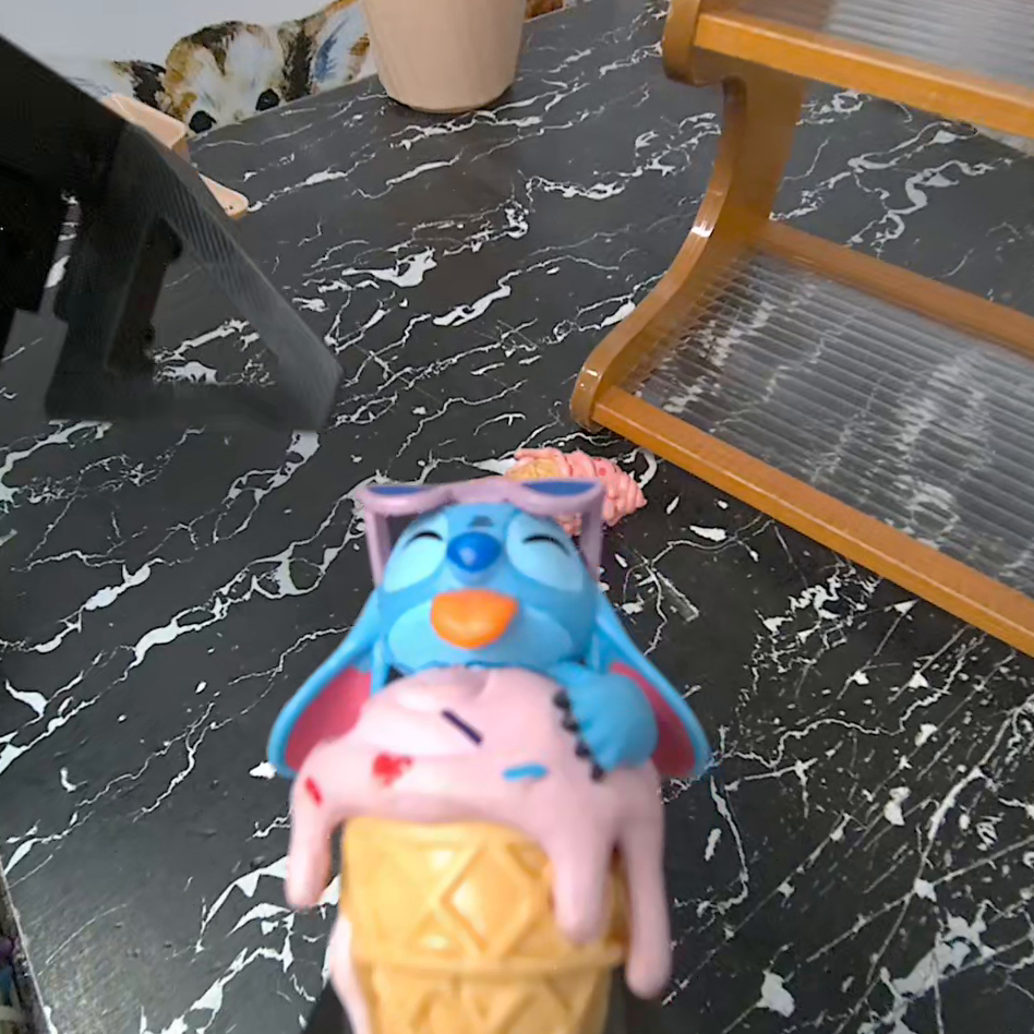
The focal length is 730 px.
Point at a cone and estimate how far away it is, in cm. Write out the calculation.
Pixel: (489, 999)
Endpoints: (367, 1000), (606, 1000)
Span in pixels = 606 − 367 = 239 px
True span ≈ 2.2 cm
Depth = focal length × true span / span in pixels = 730 × 2.2 / 239 = 6.7 cm
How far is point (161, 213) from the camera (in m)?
0.160
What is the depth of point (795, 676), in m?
0.286
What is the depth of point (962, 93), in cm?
22.0
